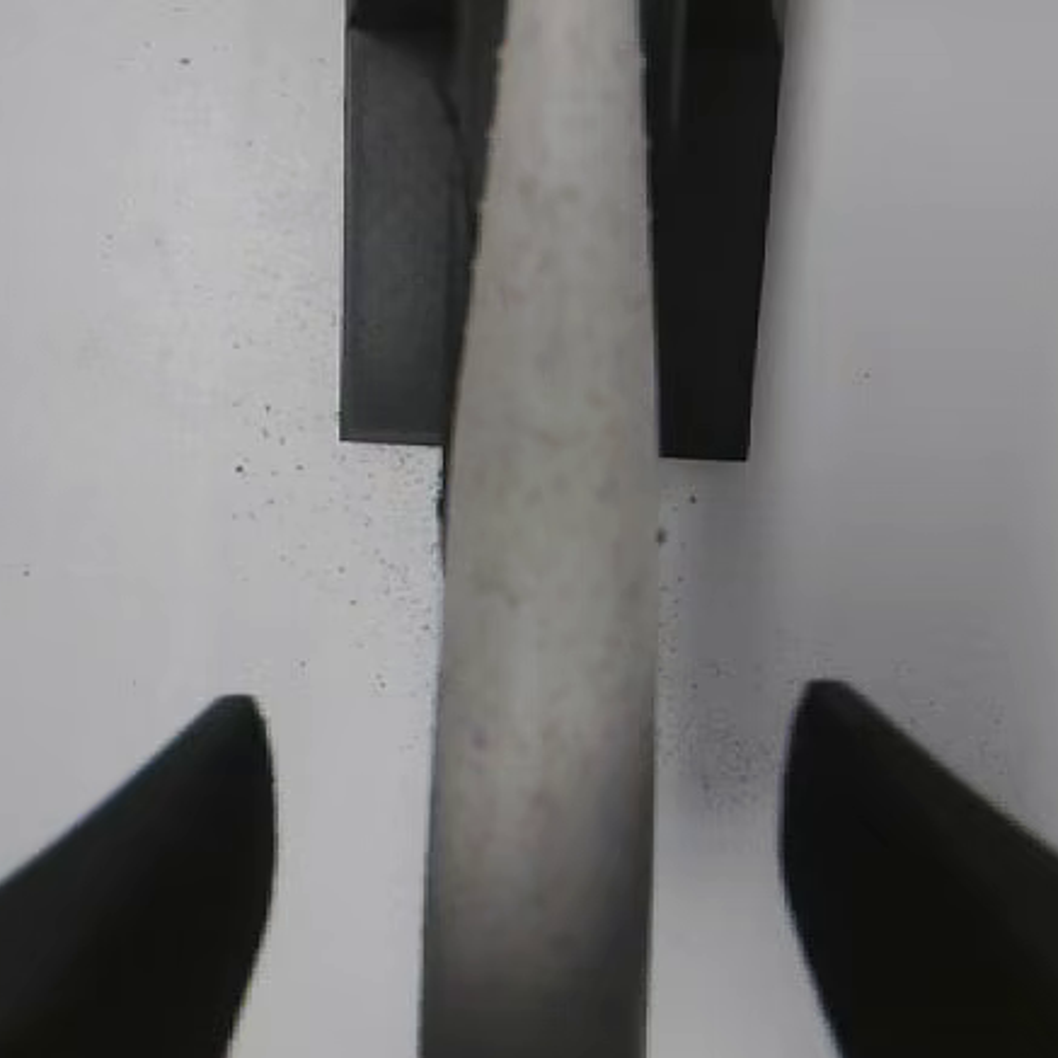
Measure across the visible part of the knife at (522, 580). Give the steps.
Physical size: about 1.6 cm
Edge pixels: (445, 577), (653, 586)
Size in pixels = sqrt((653 - 445)^2 + (586 - 577)^2) = 208 px
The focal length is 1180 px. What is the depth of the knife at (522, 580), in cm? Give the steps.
Depth = focal length * physical size / size in pixels = 1180 * 1.6 / 208 = 9.1 cm
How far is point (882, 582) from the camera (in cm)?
23.5
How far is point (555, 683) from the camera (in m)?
0.089
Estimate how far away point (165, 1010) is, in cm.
9.0
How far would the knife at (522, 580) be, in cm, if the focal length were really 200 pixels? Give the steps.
Depth = focal length * physical size / size in pixels = 200 * 1.6 / 208 = 1.5 cm
